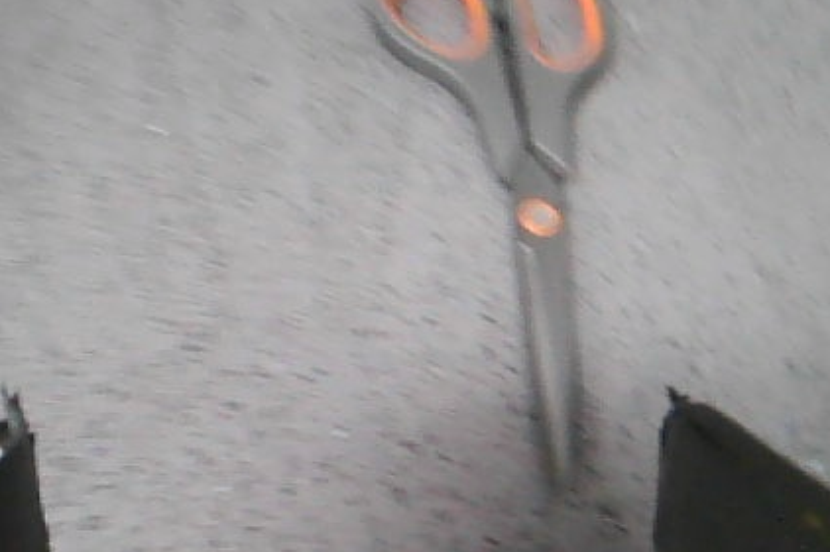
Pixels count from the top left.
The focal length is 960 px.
Along the approach axis only, how far from the fingertips to the scissors?
about 8 in
Measure the sideways offset of the scissors from the jaws.
right by 2 in
